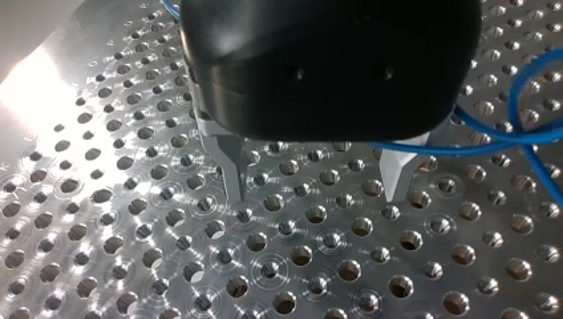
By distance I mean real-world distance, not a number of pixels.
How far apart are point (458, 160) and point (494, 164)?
0.050 feet

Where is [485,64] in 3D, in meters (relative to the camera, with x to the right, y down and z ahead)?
(0.106, -0.057, 0.215)

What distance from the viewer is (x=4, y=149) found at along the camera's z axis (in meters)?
0.22

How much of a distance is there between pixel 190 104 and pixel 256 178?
64mm

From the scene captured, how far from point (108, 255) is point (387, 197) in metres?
0.12

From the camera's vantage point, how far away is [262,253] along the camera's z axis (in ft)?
0.56

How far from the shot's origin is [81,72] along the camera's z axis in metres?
0.25

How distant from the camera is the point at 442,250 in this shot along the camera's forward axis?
6.37 inches

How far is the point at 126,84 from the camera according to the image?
0.779 feet

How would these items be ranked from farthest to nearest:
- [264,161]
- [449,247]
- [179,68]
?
1. [179,68]
2. [264,161]
3. [449,247]

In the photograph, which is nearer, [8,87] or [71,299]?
[71,299]

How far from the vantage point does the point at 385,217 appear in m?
0.17

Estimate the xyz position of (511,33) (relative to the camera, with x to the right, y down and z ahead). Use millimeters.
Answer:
(126, -77, 226)

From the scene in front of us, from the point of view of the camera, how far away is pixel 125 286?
167 mm

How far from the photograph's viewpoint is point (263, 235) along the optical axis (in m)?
0.17

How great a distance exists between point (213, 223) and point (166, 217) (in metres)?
0.02

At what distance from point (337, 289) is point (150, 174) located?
0.10 m

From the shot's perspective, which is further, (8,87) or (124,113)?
(8,87)

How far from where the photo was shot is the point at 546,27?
227mm

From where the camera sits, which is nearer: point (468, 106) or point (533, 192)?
point (533, 192)

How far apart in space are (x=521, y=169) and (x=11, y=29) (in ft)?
1.07

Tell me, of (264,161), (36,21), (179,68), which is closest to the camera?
(264,161)

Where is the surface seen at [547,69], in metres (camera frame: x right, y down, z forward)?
(0.135, -0.053, 0.208)
